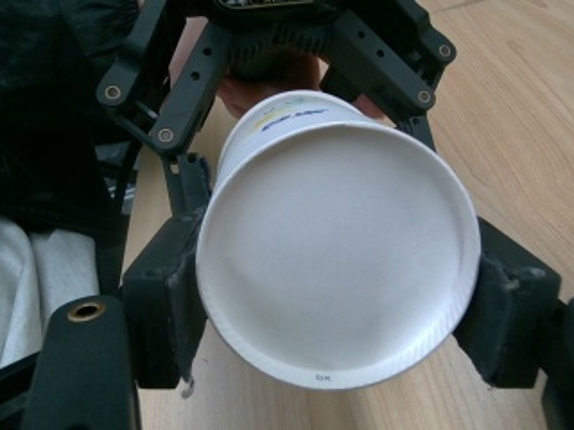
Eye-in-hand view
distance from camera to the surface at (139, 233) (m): 0.29
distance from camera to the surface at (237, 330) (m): 0.08
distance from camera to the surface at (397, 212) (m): 0.07
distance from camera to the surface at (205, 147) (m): 0.34
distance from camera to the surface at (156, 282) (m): 0.07
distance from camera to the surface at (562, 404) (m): 0.06
